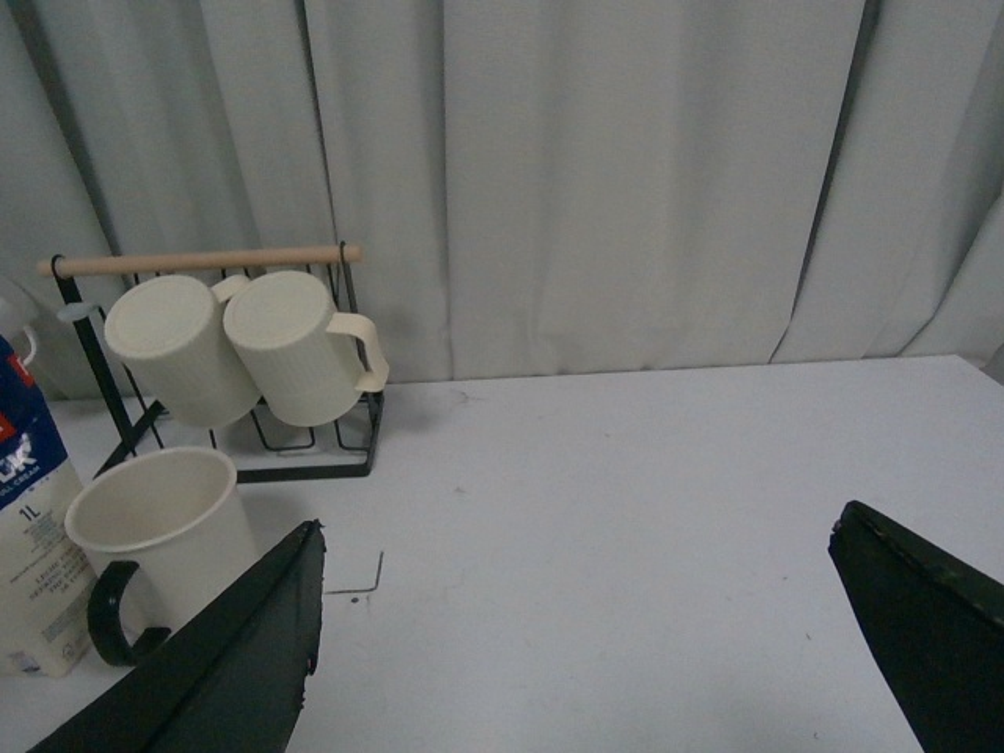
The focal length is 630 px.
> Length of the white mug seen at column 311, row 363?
About 4.7 inches.
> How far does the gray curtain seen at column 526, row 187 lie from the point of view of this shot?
The camera is 20.6 inches from the gray curtain seen at column 526, row 187.
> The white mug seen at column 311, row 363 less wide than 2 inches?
no
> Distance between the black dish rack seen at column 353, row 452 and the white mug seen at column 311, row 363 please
Estimated: 5.2 inches.
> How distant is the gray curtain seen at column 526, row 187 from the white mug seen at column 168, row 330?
It comes to 11.7 inches.
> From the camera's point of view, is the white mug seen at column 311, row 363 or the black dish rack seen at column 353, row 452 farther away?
It's the black dish rack.
